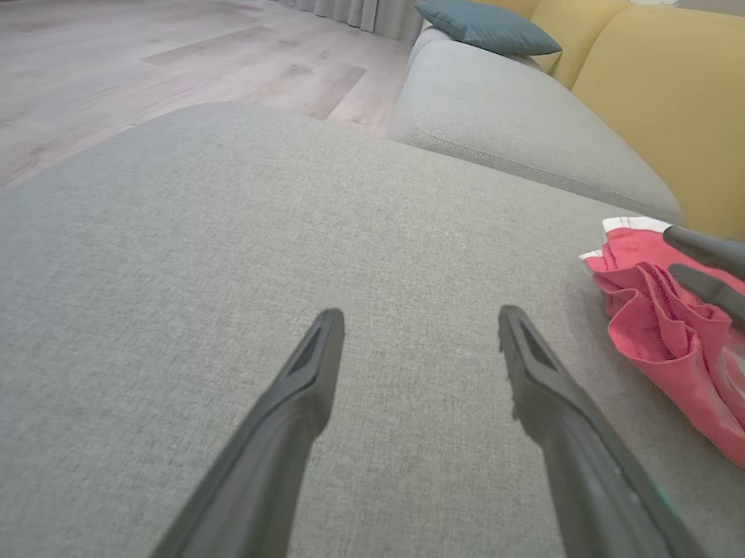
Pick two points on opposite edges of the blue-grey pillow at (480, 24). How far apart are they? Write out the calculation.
True span ≈ 64.5 cm
Edges: (418, 4), (561, 50)
Span in the image = √((561 − 418)² + (50 − 4)²) = 150 px
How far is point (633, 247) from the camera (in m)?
0.263
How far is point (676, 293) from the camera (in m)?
0.220
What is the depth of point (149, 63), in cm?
140.6
